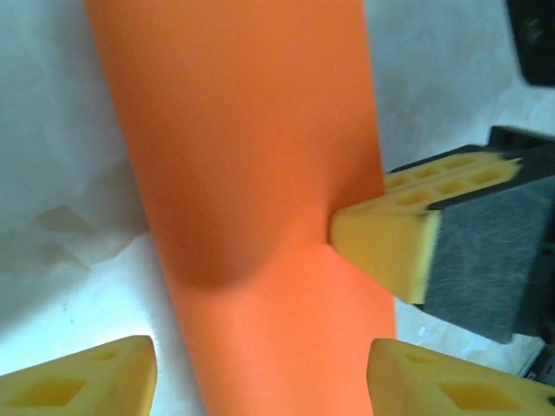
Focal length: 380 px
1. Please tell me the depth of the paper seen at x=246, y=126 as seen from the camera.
0.11 m
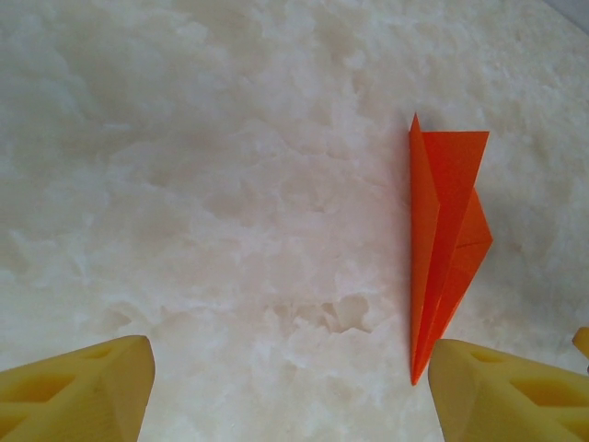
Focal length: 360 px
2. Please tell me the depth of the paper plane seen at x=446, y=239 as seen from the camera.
0.26 m
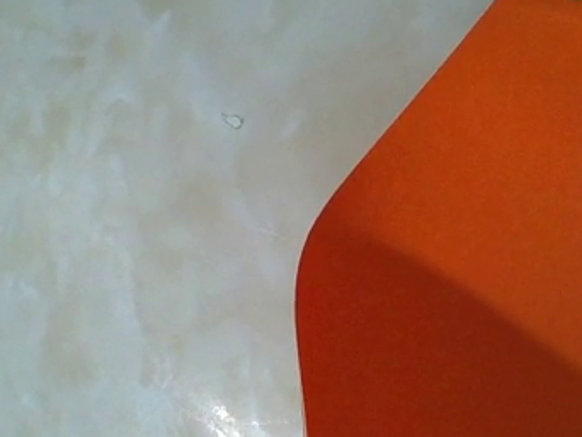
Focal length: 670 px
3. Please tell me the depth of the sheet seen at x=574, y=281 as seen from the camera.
0.11 m
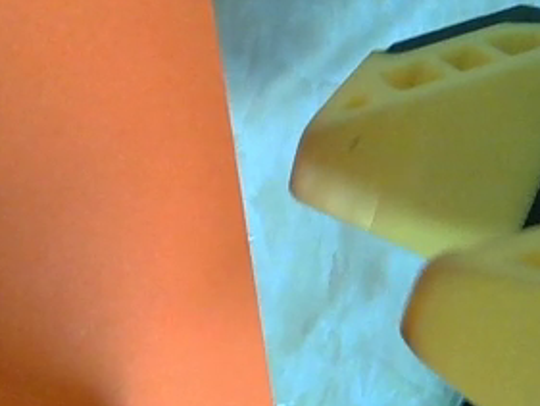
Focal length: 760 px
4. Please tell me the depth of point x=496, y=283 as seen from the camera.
0.10 m
